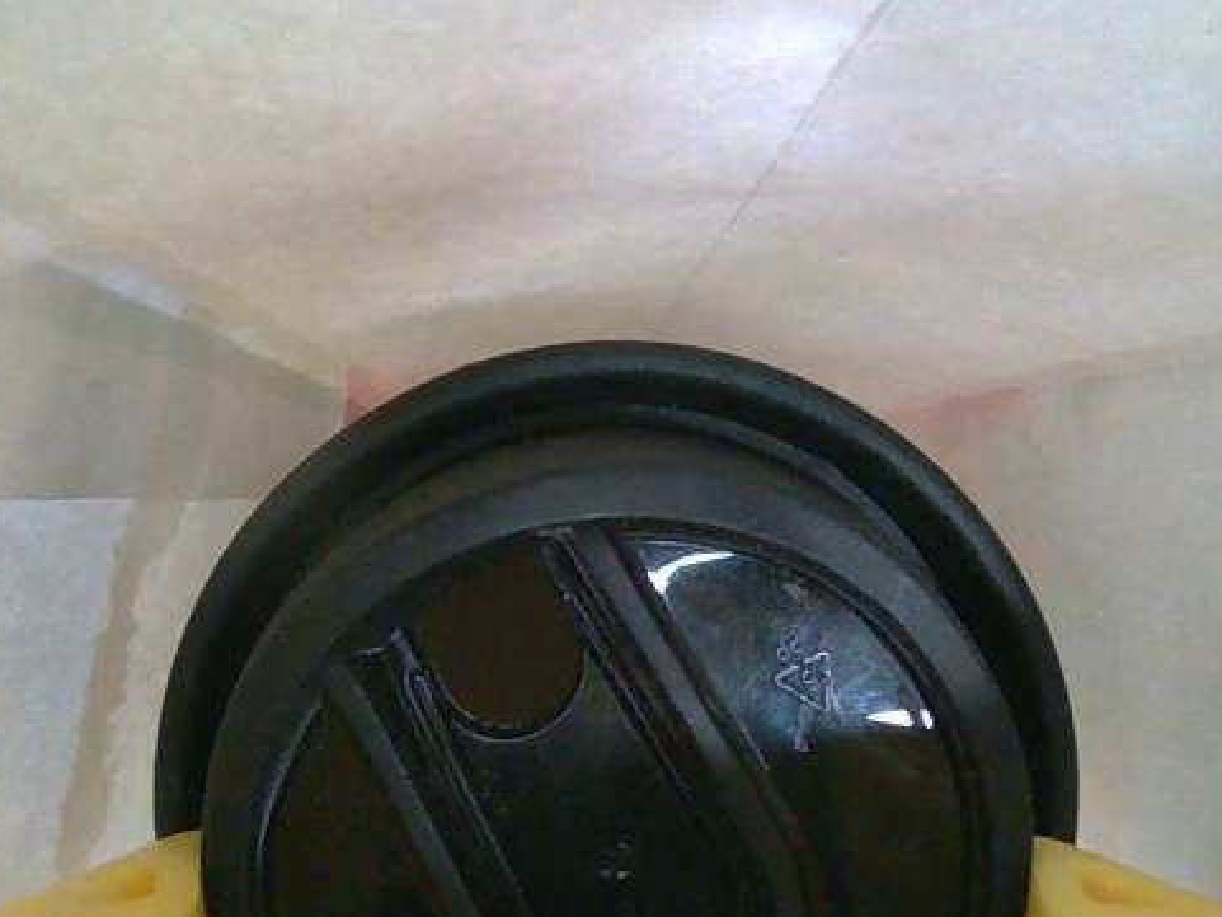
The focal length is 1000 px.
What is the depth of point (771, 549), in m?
0.078
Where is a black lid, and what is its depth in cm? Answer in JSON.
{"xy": [618, 811], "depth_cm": 8.2}
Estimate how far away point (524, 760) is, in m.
0.081
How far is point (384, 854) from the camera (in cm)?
8.1
